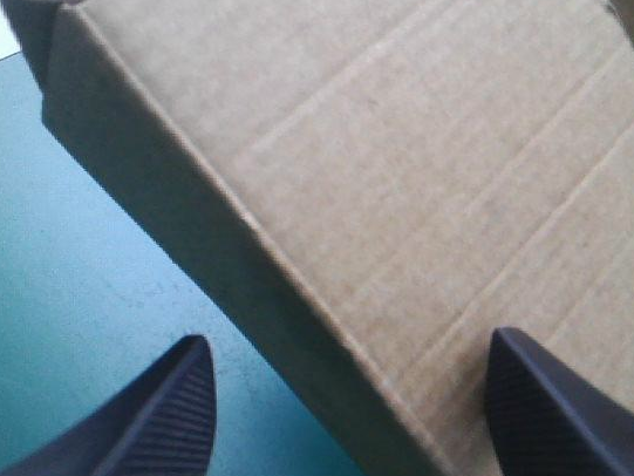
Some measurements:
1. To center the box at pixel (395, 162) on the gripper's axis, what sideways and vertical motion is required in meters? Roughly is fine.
0.01 to the right, 0.04 up
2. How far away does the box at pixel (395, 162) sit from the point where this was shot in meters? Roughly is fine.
0.12
